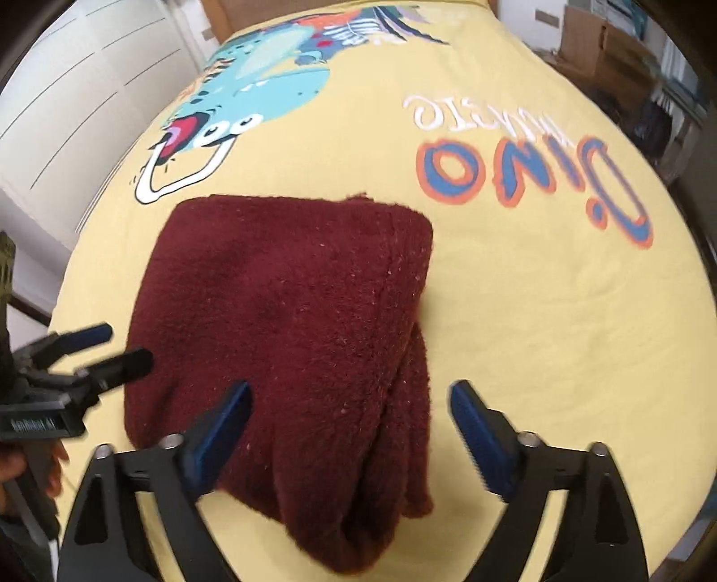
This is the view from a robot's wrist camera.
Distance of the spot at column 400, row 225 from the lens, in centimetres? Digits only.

16.0

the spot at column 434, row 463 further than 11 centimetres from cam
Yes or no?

Yes

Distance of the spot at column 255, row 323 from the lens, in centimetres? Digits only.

15.7

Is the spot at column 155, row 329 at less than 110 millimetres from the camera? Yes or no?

No

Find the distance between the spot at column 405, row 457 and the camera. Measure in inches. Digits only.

5.4

